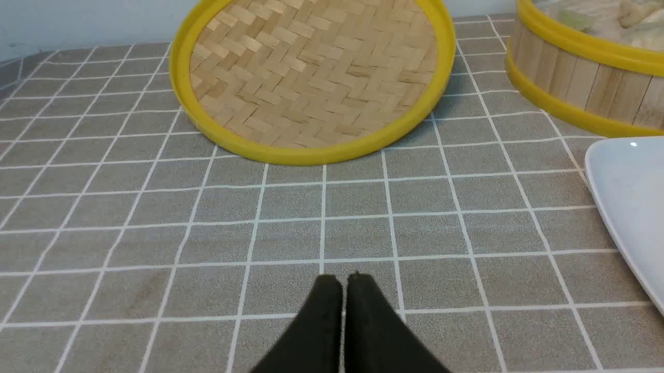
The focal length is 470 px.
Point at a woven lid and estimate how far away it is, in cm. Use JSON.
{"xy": [312, 78], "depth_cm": 45.1}
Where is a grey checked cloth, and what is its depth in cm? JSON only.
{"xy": [363, 217], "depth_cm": 33.2}
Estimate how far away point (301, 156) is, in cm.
37.6
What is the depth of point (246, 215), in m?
0.341
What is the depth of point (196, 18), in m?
0.484
